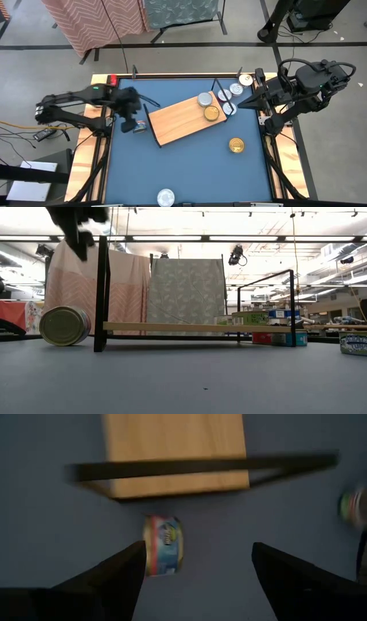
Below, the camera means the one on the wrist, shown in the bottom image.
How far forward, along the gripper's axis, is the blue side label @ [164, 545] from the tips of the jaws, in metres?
Approx. 0.102 metres.
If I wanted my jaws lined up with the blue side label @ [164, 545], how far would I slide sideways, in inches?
I'd say 1.3 inches to the left.
